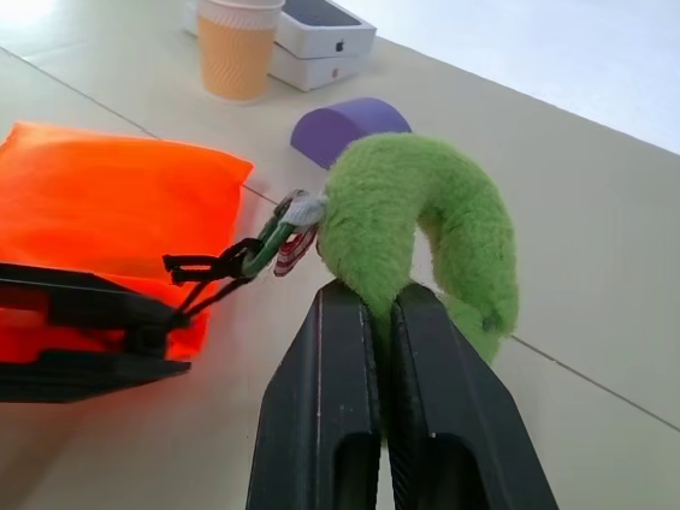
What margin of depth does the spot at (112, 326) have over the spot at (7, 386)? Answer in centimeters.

4.6

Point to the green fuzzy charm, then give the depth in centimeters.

(423, 203), 10.2 cm

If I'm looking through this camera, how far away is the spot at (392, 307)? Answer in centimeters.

8.3

